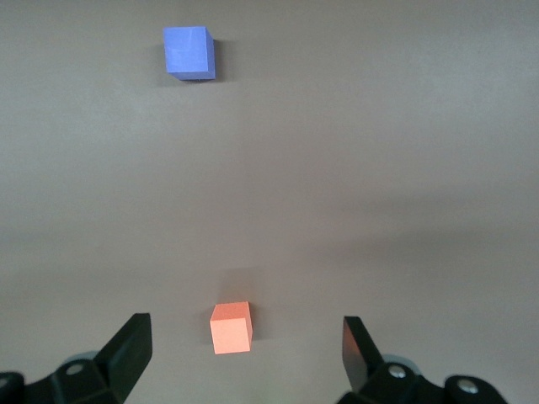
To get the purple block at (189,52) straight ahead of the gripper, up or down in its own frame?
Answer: Up
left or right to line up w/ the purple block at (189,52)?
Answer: Left
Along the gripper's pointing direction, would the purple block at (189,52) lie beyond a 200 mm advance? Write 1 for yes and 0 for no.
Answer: 1
